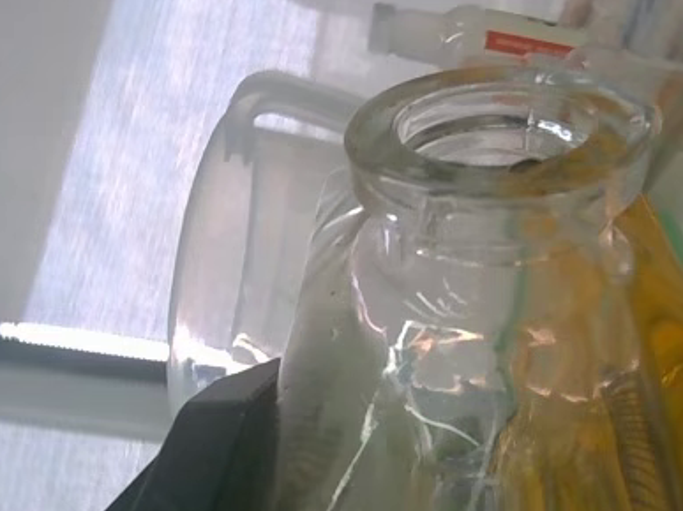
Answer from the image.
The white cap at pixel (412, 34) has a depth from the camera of 0.544 metres.
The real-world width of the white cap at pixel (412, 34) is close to 0.034 metres.
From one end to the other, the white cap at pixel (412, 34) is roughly 0.057 metres.
